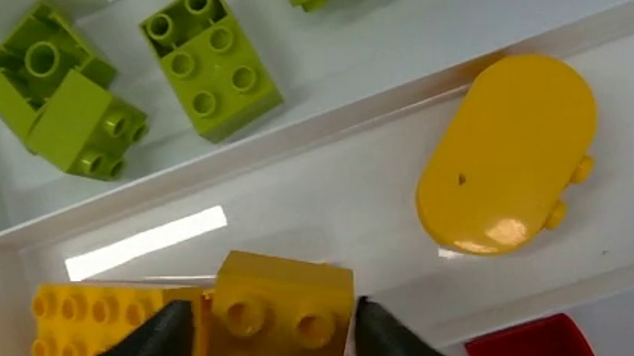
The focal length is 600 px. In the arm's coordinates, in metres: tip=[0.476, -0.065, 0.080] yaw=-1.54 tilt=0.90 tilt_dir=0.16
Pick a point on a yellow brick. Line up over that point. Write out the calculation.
Yellow brick: pixel (281, 312)
Where the gripper would land: (271, 314)
Offset right in the picture ≈ 0.004 m
Offset up in the picture ≈ 0.002 m
Picture right, in the arm's axes = (cos(yaw), sin(yaw)) = (cos(-1.54), sin(-1.54)) = (0.031, -1.000)
Picture up, in the arm's axes = (-sin(yaw), cos(yaw)) = (1.000, 0.031)
Move = offset right × picture right + offset up × picture up = 0.004 × (0.031, -1.000) + 0.002 × (1.000, 0.031) = (0.002, -0.004) m
Goal = tip + move = (0.476, -0.065) + (0.002, -0.004) = (0.478, -0.069) m
Length of the move = √(0.002² + (-0.004)²) = 0.004 m
Lined up to begin with (within 0.02 m)? 0.004 < 0.02, so yes
